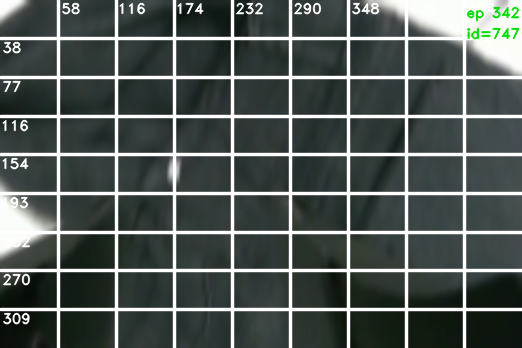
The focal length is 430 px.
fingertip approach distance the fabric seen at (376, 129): 7.5cm.
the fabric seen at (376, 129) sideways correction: Right by 9.4cm.
